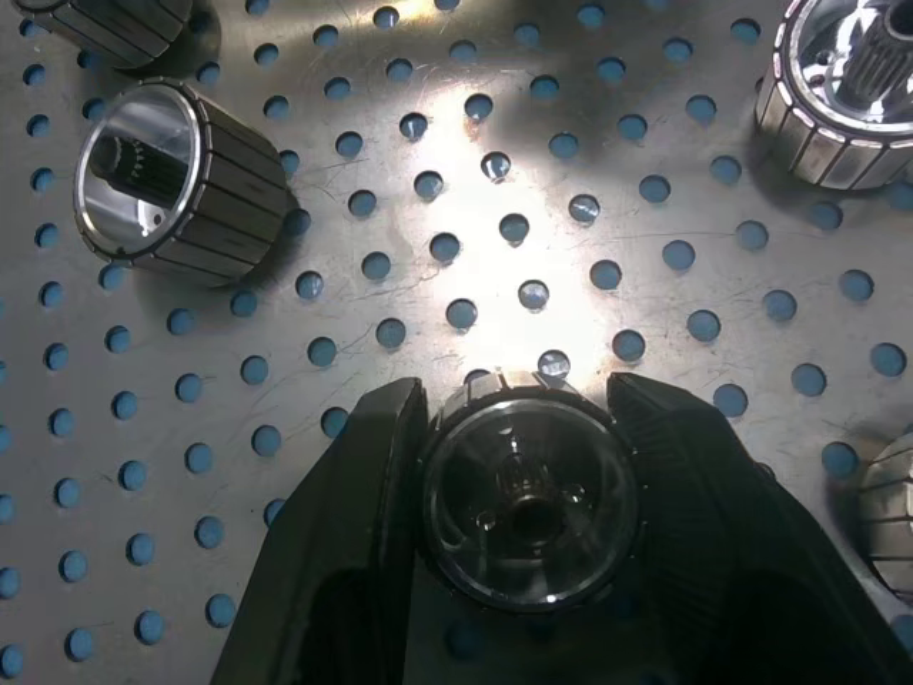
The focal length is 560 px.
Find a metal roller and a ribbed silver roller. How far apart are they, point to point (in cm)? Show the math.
Metal roller: at (835, 103), depth ≈ 9.5 cm
Ribbed silver roller: at (179, 191), depth ≈ 10.5 cm
Difference across the image ≈ 11.8 cm
Depth difference = 10.5 - 9.5 = 1.0 cm
Distance = √(difference across the image² + depth difference²) = √(11.8² + 1.0²) = 11.8 cm
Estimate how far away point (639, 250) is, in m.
0.114
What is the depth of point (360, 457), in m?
0.078
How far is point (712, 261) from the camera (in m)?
0.112
